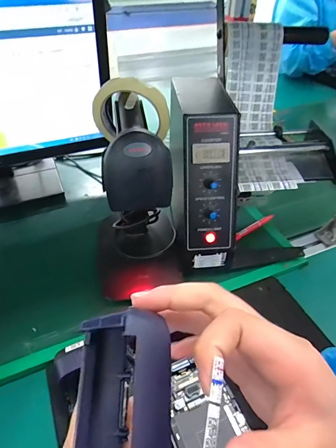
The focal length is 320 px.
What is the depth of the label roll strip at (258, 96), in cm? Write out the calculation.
Opposite edges: (250, 21), (271, 191)
Actual span: about 25.0 cm
Apparent span = sqrt((271 - 250)^2 + (191 - 21)^2) = 171 px
Depth = focal length * actual span / apparent span = 320 * 25.0 / 171 = 46.8 cm
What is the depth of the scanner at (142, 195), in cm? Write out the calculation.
Opposite edges: (121, 92), (142, 290)
Actual span: about 26.3 cm
Apparent span = sqrt((142 - 121)^2 + (290 - 92)^2) = 199 px
Depth = focal length * actual span / apparent span = 320 * 26.3 / 199 = 42.3 cm
